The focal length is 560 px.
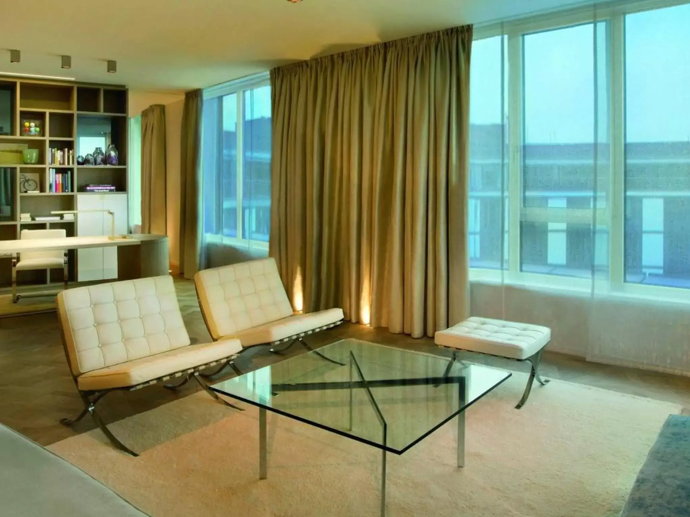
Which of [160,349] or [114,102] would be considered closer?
[160,349]

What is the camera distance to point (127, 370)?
108 inches

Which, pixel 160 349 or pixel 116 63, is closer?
pixel 160 349

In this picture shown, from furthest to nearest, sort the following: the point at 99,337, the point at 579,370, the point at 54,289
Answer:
the point at 54,289 → the point at 579,370 → the point at 99,337

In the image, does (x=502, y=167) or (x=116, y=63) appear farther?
(x=116, y=63)

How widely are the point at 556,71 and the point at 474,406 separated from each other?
8.55ft

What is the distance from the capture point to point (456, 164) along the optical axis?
14.9ft

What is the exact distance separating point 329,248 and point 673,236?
115 inches

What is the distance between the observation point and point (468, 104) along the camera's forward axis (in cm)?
446

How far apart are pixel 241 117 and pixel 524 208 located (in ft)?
13.2

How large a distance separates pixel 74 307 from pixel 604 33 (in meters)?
3.91

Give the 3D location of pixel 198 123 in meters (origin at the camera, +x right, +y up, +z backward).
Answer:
(-1.99, 1.83, -7.50)

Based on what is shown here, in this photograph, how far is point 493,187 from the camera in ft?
14.9

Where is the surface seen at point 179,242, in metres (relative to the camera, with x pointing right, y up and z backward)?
(-2.41, 0.23, -8.09)

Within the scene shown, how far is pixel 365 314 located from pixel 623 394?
234 centimetres

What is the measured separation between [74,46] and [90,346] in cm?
347

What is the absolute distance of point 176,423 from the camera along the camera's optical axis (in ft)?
9.92

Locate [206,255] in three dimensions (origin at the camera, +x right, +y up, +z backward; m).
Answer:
(-1.93, 0.04, -7.73)

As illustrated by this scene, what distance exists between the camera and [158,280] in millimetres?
3494

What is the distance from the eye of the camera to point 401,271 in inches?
194

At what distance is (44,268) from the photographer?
600 cm

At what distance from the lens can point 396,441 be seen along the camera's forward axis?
2.11 meters

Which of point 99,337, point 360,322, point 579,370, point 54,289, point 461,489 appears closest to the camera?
point 461,489
